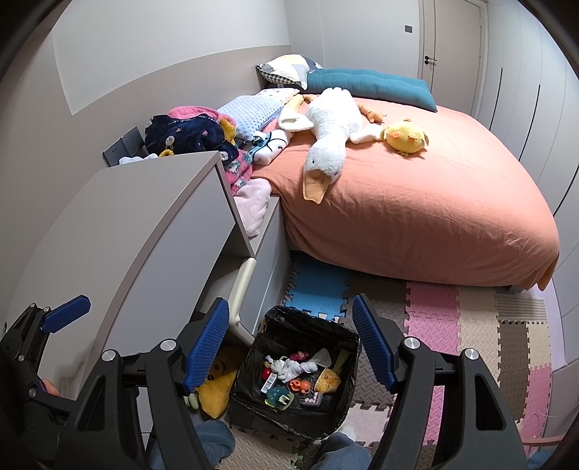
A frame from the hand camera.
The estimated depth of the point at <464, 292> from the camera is 86 centimetres.
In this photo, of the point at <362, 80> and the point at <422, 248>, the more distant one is the point at <362, 80>.
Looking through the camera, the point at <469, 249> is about 68 centimetres away.
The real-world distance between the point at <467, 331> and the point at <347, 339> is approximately 65 centimetres.
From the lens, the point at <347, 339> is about 68 centimetres away.
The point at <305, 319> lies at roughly 71 centimetres from the camera.
